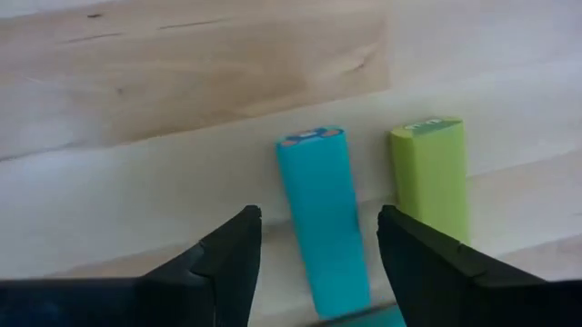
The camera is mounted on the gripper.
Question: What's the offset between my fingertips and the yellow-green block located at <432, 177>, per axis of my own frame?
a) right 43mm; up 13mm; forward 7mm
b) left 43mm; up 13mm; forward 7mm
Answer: a)

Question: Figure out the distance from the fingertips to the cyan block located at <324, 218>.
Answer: 3mm.

